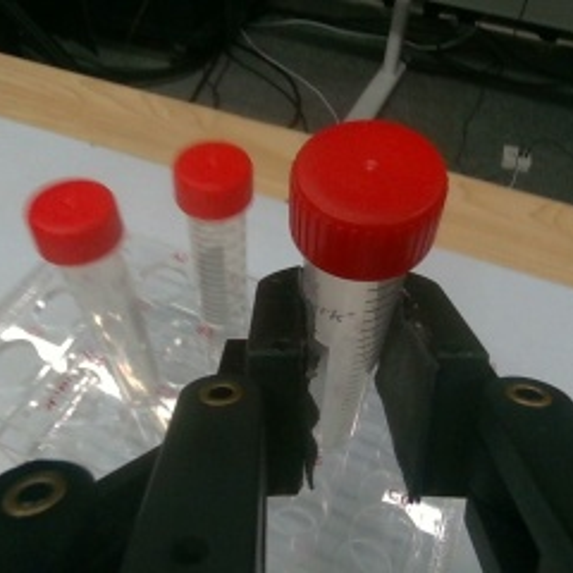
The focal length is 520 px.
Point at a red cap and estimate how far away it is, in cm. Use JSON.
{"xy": [72, 220], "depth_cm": 11.9}
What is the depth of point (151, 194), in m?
0.313
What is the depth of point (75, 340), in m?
0.166
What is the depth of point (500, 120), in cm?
147.9
